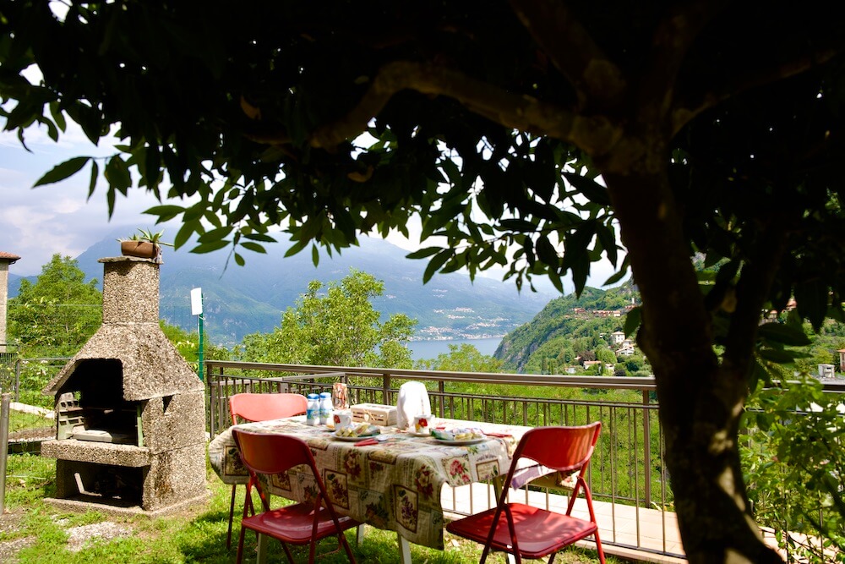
- Please tell me the depth of the small plate at <461, 440> as seen from the camera. (Unit: metres) Round it.
= 4.0
- depth of the food on plate at <457, 434>
(Unit: metres) Round it.
= 4.1
